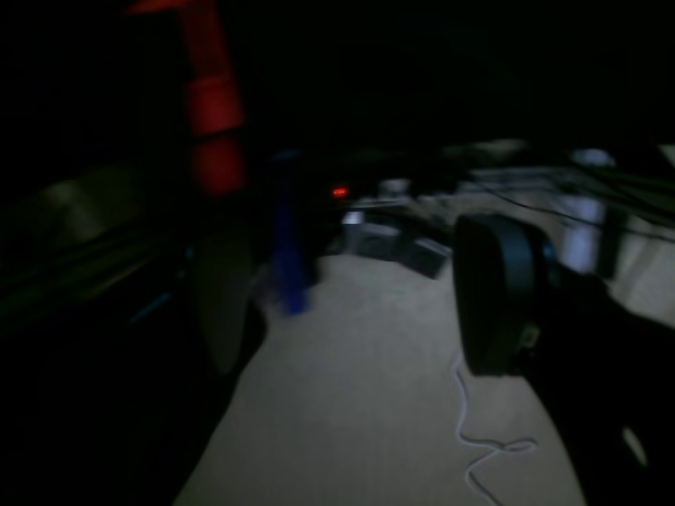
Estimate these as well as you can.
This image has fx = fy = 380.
1. what depth is point 515,286 at
6.9 centimetres
2. Estimate the true distance between point 394,362 and point 363,318.
16.3 centimetres
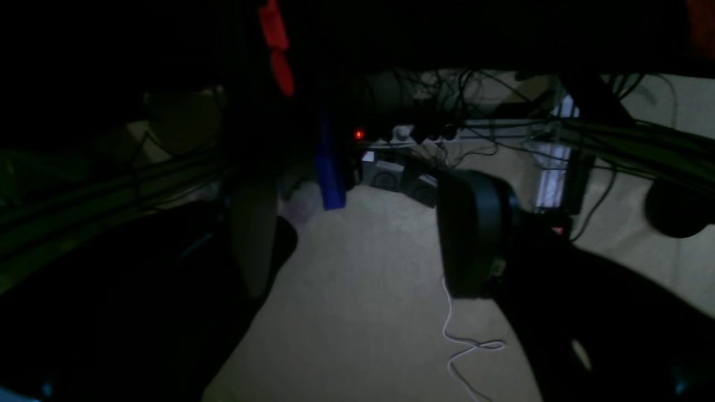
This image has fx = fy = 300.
3. what depth is point 281,91 at
14.9 centimetres
4. Estimate the true distance between point 618,196 and point 291,371.
146.5 centimetres
